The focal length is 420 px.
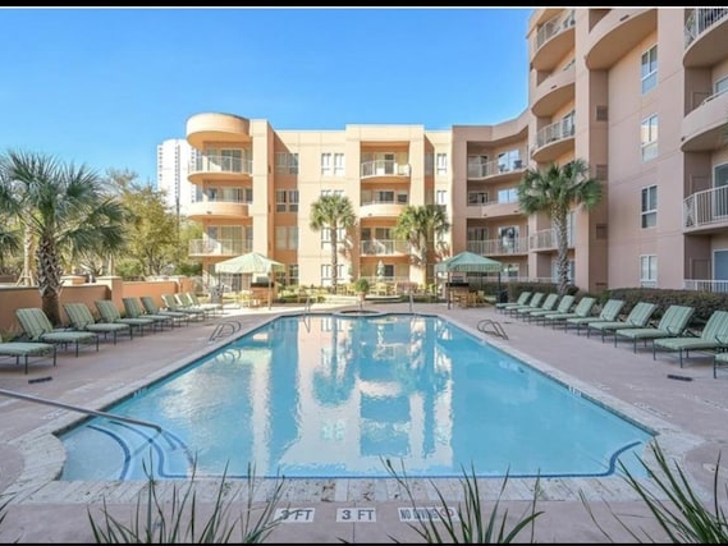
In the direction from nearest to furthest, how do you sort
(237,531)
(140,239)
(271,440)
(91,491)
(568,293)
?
(237,531), (91,491), (271,440), (568,293), (140,239)

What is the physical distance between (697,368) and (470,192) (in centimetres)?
2538

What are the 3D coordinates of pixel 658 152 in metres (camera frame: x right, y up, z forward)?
(10.29, 4.20, 14.79)

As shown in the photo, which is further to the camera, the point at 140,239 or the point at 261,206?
the point at 261,206

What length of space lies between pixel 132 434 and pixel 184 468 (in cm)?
144

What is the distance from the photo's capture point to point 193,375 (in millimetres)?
9151

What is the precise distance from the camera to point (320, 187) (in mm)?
32297

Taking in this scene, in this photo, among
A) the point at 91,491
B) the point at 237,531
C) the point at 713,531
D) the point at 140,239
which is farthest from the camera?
the point at 140,239

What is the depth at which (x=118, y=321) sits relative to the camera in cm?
1294

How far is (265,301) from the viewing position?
25264 mm

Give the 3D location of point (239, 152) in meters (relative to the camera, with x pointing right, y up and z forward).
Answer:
(-9.13, 8.87, 31.36)

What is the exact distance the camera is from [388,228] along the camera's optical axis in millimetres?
32616

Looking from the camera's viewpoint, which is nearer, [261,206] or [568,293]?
[568,293]

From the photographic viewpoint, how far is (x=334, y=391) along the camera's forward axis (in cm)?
835

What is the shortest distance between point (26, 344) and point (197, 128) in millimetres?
24146

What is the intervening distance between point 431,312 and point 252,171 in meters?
18.1

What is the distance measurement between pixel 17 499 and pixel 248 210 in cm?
2812

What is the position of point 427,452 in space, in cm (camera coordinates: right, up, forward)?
(87, -244, 578)

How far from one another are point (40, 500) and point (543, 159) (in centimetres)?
2524

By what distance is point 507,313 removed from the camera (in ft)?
64.1

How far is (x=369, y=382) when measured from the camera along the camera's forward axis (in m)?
8.98

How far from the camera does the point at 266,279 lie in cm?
2971
